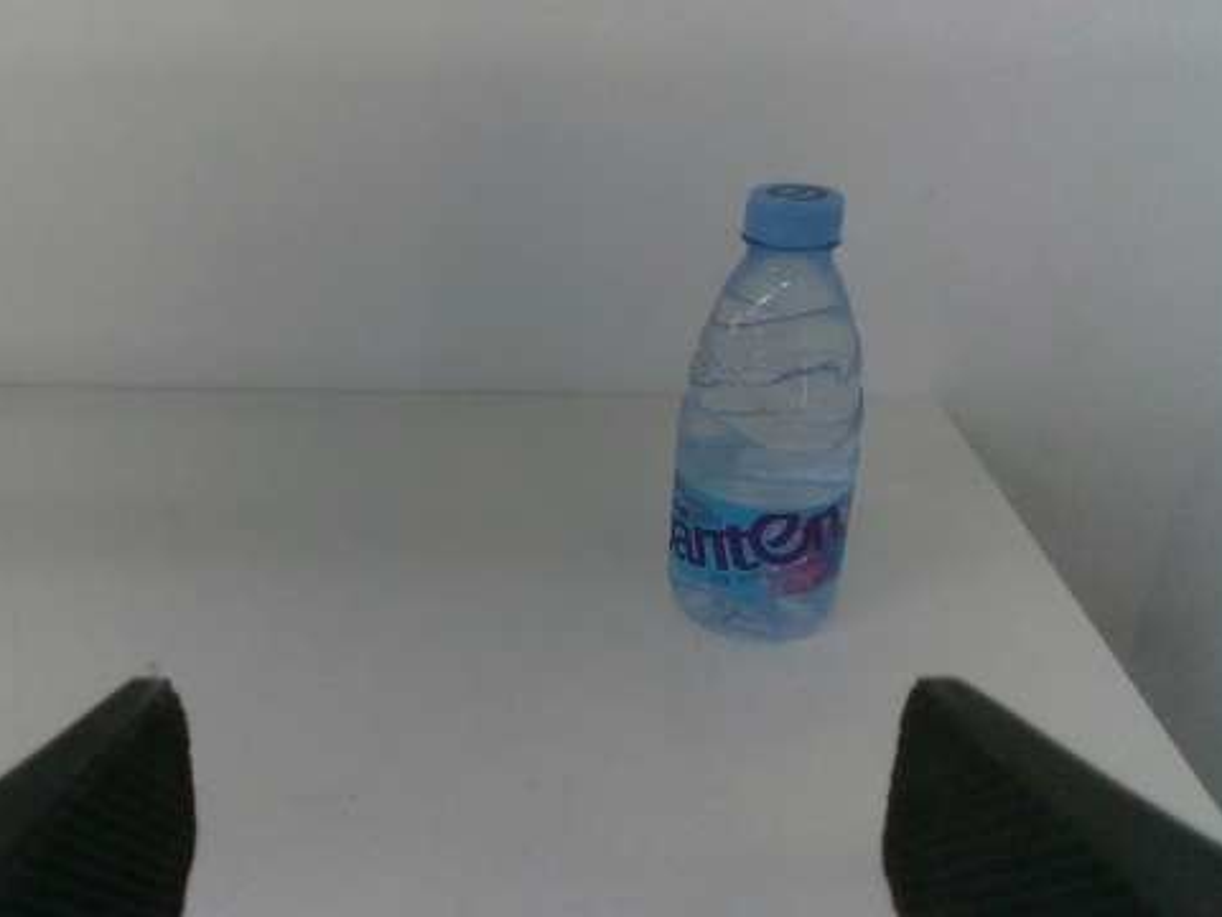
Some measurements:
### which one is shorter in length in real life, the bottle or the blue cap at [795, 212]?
The blue cap

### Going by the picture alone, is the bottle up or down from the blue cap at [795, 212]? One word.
Down

